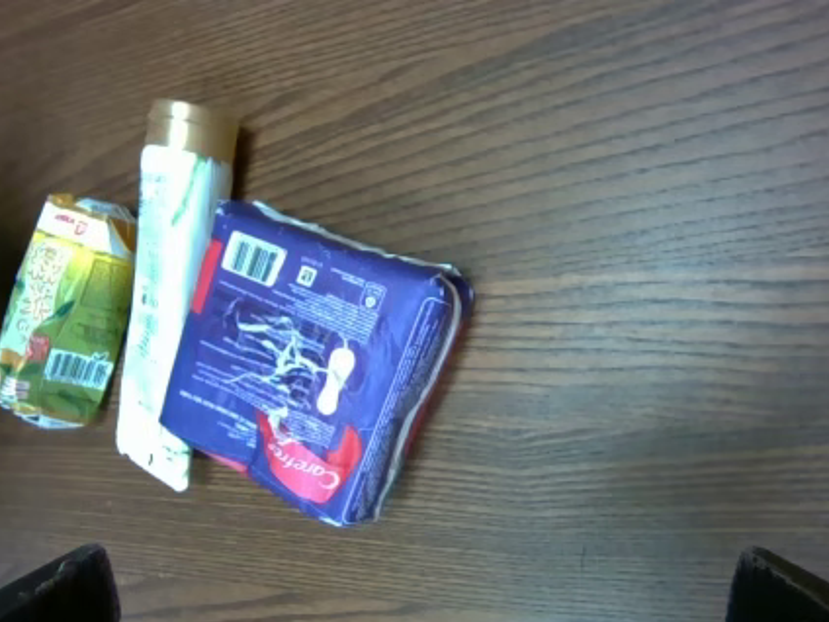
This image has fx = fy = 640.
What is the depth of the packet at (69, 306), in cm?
38.3
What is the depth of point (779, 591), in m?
0.082
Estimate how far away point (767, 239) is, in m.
0.271
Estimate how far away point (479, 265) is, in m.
0.319
